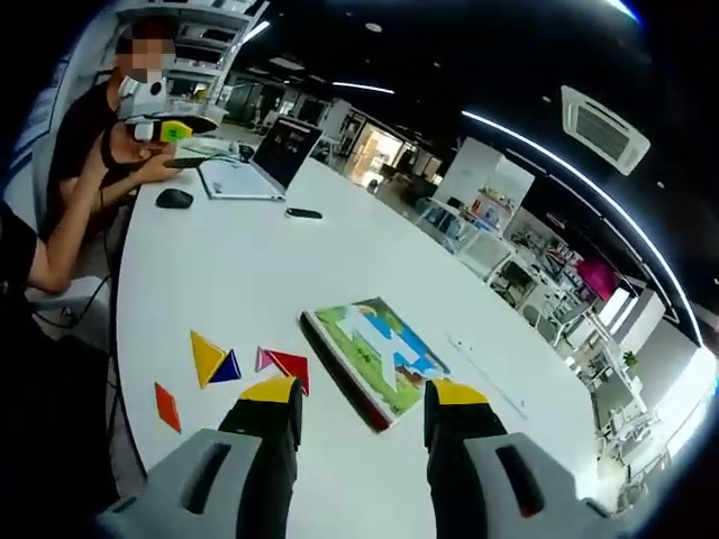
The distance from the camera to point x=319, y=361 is 31 centimeters.
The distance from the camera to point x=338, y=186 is 123 centimeters.
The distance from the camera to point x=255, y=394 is 8 centimeters.
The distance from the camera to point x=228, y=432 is 6 centimeters.
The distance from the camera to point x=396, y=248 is 82 centimeters.
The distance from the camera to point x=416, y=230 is 116 centimeters.
